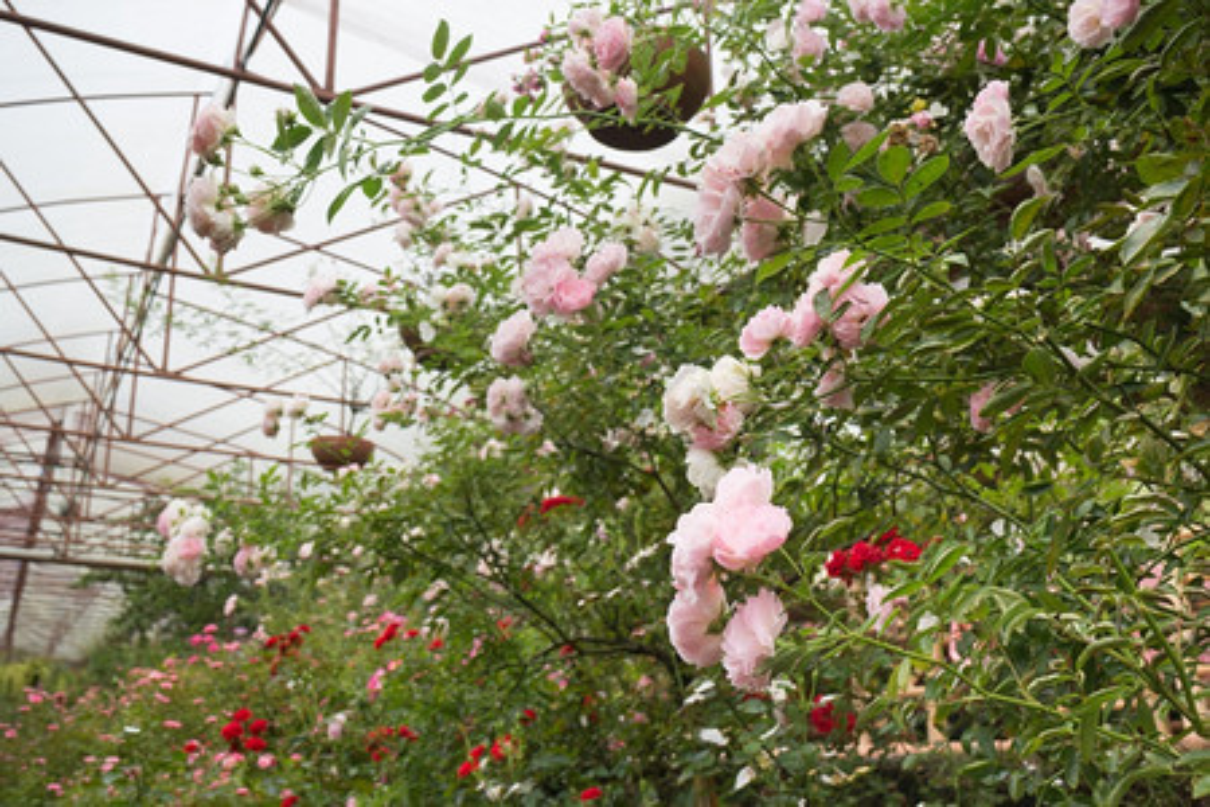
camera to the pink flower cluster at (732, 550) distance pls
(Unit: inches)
38.0 in
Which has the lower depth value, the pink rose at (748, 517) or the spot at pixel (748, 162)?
The pink rose at (748, 517)
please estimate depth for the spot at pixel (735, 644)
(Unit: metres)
1.000 m
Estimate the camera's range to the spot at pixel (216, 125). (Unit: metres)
1.293 m
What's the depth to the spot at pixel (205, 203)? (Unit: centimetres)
127.8 cm
